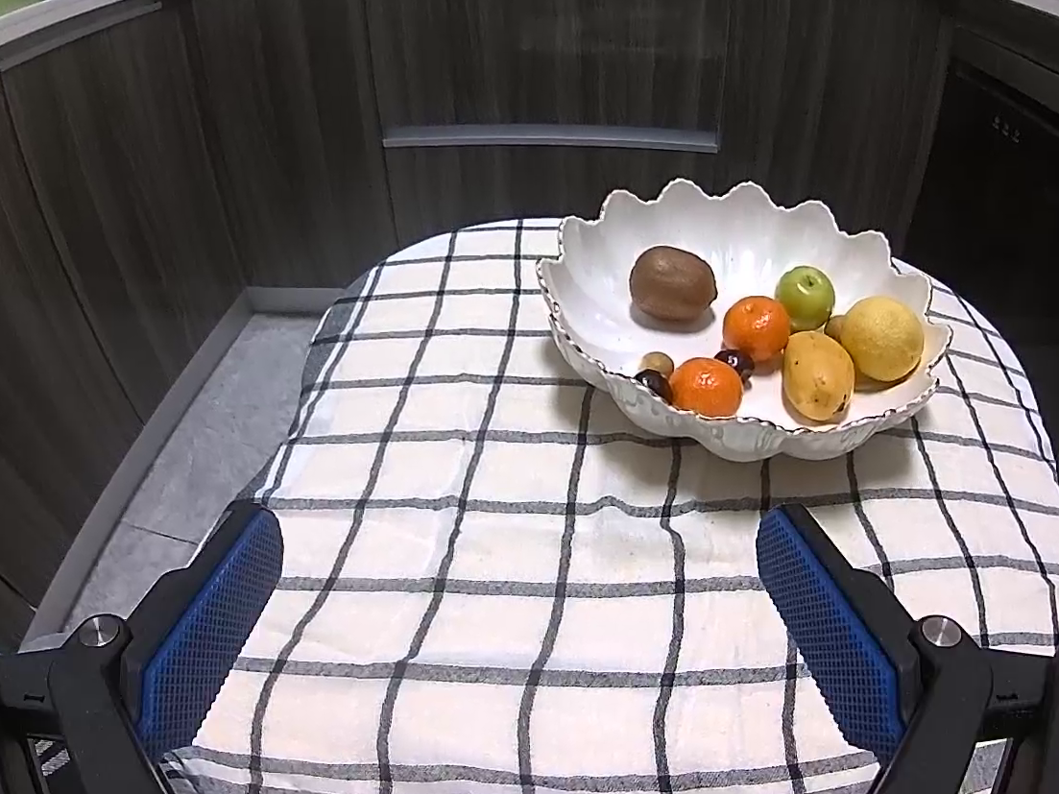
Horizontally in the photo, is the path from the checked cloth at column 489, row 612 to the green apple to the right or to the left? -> Right.
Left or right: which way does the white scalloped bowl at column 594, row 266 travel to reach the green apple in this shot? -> Right.
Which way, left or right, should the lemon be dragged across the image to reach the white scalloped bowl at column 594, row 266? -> Left.
